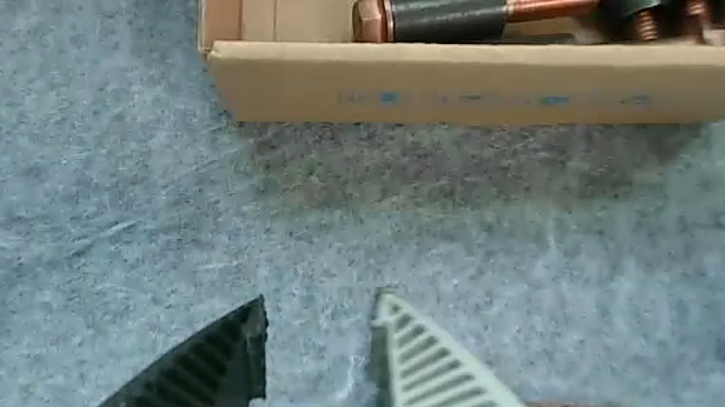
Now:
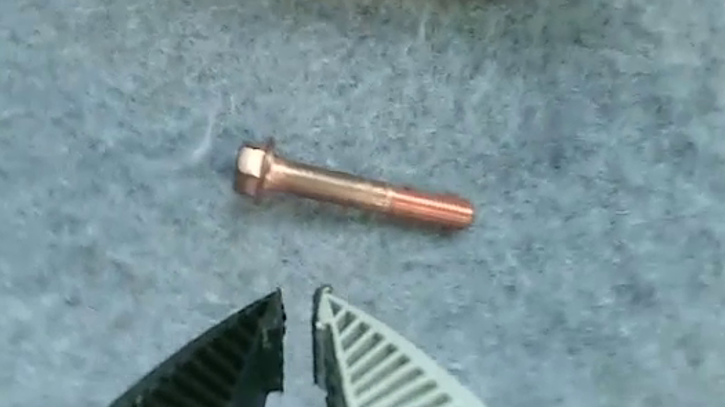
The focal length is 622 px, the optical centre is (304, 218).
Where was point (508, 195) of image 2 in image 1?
[676, 396]
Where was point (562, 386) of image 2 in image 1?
out of view
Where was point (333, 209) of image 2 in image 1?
out of view
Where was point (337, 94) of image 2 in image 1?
[473, 313]
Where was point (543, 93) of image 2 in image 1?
[692, 283]
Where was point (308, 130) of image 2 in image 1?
hidden
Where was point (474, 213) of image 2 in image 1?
out of view
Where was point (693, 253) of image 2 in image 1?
out of view
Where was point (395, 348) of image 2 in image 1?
on the gripper
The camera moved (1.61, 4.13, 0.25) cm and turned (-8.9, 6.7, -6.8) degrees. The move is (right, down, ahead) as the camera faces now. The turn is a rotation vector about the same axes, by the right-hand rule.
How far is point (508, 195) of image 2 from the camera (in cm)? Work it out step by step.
Same point in image 1: (676, 396)
Lens distortion: small
With the camera's turn undone = (676, 396) rotated by (8.9, -6.7, 6.8) degrees = (557, 323)
Parallax in y = 323 − 195 = 128 px
Pixels from centre = 323 − 218 = 105 px
Depth = (focal length × move down − pixels from centre × move ahead) ÷ parallax = (622 × 4.13 − 105 × 0.25) ÷ 128 = (2568.86 − 26.25) ÷ 128 = 2542.61 ÷ 128 = 19.9 cm
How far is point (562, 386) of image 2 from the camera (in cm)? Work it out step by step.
Same point in image 1: out of view, so can't triangulate
Estimated depth ≈ 20.1 cm
